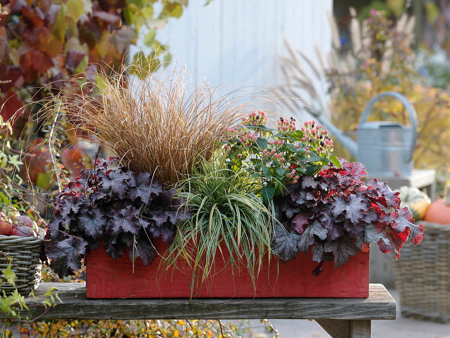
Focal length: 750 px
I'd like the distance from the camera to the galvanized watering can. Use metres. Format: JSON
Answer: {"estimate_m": 2.82}
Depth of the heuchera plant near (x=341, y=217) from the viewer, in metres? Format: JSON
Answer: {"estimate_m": 1.51}
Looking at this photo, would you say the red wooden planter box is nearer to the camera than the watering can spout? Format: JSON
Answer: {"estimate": true}
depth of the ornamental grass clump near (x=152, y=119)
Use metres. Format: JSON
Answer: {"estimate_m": 1.56}
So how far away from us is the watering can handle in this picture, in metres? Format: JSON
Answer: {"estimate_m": 2.71}
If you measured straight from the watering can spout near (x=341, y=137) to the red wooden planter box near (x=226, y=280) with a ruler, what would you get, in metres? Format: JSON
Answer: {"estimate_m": 1.56}
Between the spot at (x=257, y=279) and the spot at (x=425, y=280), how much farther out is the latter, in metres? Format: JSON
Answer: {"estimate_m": 0.95}
